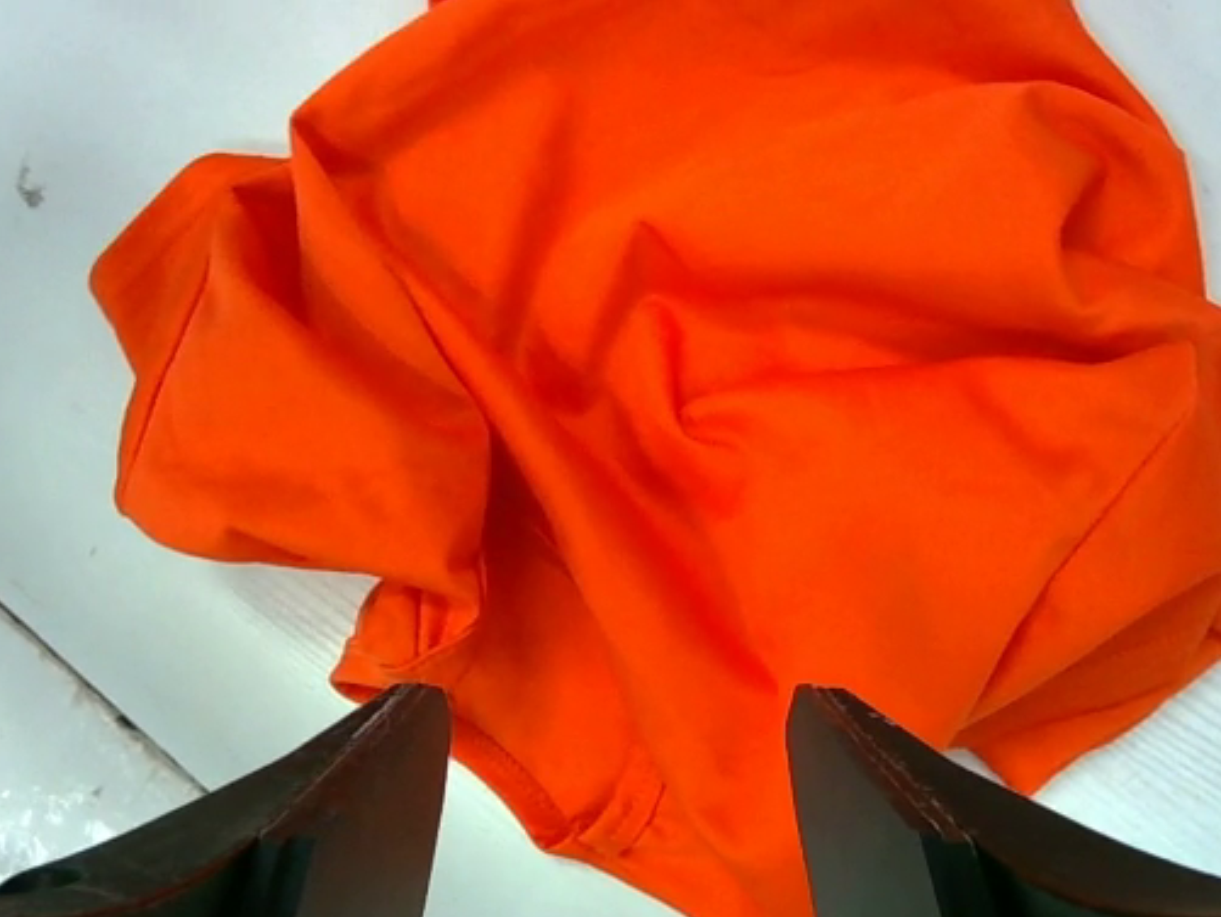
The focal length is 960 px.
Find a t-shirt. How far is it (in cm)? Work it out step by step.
Pixel: (769, 358)
Edges: (332, 676), (1147, 105)
Size in pixels = √((1147 − 332)² + (676 − 105)²) = 995 px
Physical size ≈ 29.8 cm
Distance = focal length × physical size ÷ size in pixels = 960 × 29.8 ÷ 995 = 28.8 cm
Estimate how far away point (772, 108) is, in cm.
29.4
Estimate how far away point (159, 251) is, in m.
0.34
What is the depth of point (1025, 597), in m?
0.23
